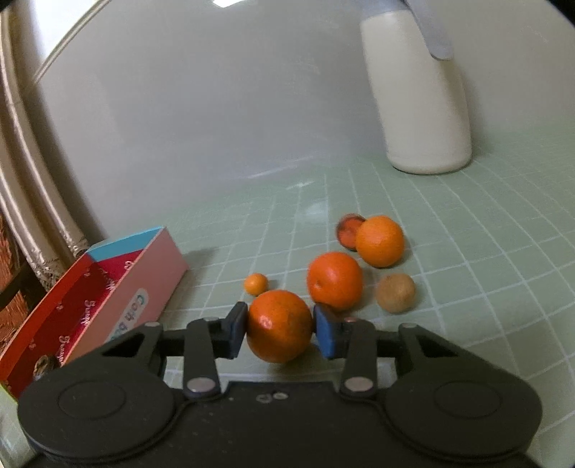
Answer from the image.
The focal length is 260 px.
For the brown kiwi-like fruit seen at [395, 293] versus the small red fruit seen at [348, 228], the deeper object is the small red fruit.
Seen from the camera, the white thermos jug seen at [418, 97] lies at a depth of 24 cm.
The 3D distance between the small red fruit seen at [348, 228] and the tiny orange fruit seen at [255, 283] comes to 9 cm.
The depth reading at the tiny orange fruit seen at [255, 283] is 21 cm.
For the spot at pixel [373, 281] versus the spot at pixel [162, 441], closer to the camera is the spot at pixel [162, 441].
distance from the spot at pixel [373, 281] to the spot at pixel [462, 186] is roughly 18 cm
